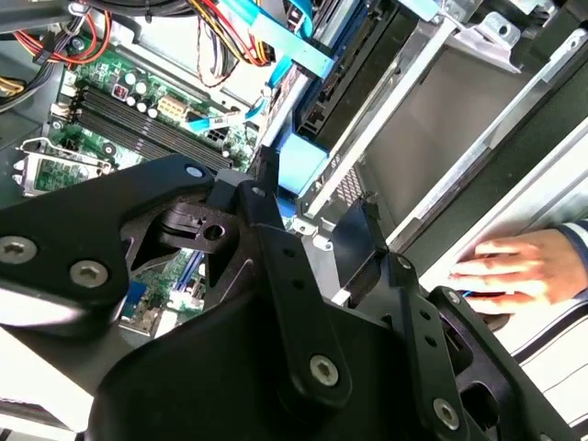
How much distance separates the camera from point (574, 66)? 138 millimetres
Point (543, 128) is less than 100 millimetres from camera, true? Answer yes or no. No
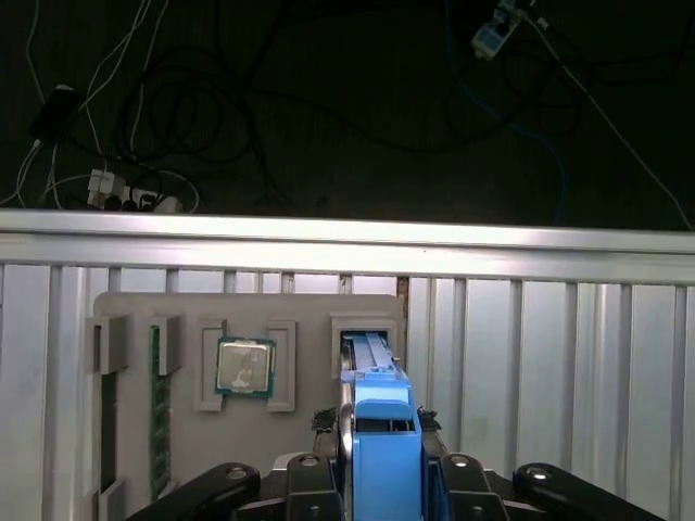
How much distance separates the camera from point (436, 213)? 1118 millimetres
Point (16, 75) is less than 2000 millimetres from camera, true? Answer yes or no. Yes
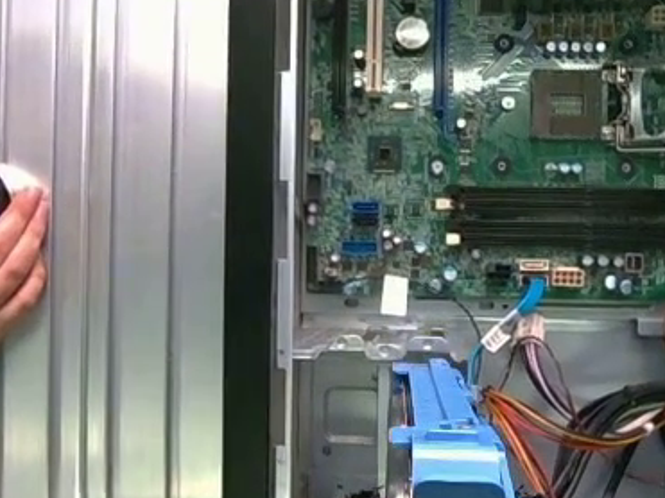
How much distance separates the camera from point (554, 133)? 419 millimetres
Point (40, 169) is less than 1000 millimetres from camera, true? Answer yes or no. Yes
